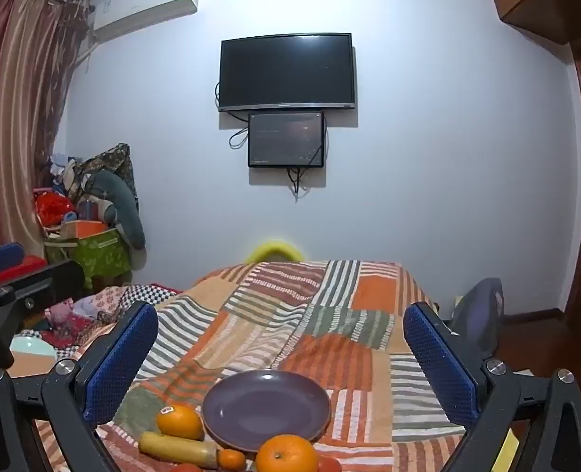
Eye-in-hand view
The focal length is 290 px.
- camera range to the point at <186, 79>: 1.48 m
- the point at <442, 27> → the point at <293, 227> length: 1.51 m
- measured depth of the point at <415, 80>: 1.32 m
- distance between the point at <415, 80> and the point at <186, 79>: 1.32 m
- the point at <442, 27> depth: 1.21 m
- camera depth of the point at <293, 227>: 1.58 m
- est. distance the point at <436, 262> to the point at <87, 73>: 2.72 m
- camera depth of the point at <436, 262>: 1.52 m
